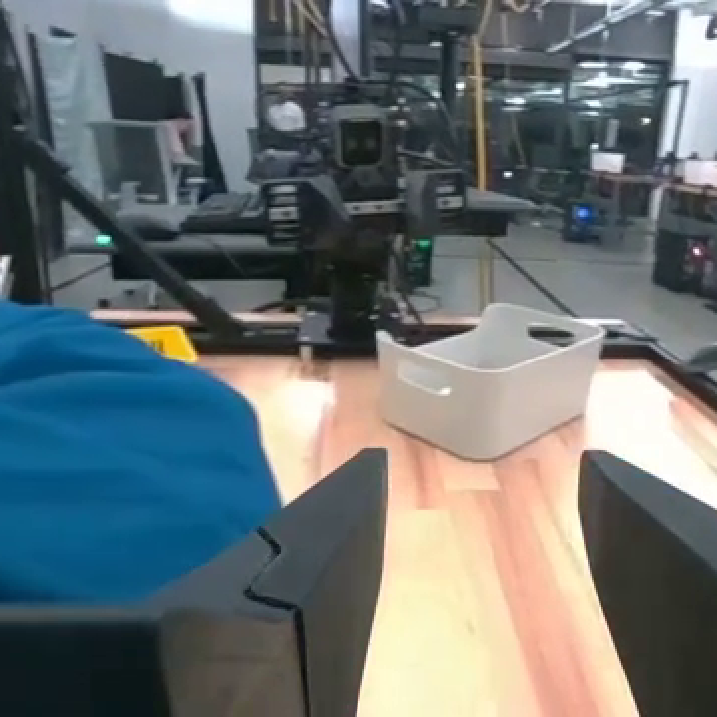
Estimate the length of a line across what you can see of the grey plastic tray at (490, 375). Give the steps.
True size: about 19.3 cm
Edges: (381, 382), (590, 382)
Size in the image = 590 - 381 = 209 px
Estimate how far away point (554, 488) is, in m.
0.487
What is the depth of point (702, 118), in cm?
484.1
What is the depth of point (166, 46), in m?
4.611
